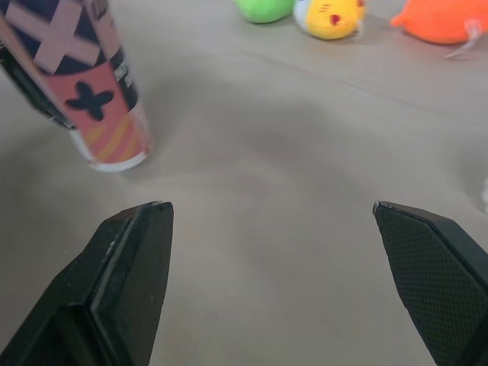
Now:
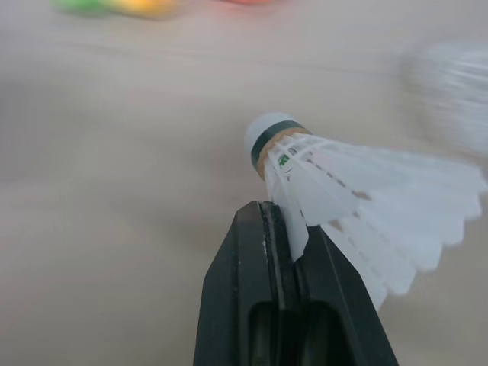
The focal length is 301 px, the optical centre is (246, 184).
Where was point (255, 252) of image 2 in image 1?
on the gripper
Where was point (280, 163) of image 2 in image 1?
out of view
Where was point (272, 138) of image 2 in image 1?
out of view
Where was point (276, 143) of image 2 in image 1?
out of view
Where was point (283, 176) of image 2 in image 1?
out of view
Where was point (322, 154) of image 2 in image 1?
out of view
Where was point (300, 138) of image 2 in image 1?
out of view
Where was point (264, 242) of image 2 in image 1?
on the gripper
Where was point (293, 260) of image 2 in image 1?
on the gripper
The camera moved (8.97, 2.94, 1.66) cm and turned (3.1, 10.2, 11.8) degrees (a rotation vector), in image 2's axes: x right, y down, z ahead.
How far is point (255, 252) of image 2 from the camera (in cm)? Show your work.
Match in image 1: it moves with the camera, so can't triangulate
Estimated depth ~ 6.5 cm
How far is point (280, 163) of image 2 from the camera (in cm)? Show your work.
Match in image 1: out of view, so can't triangulate
Estimated depth ~ 9.7 cm
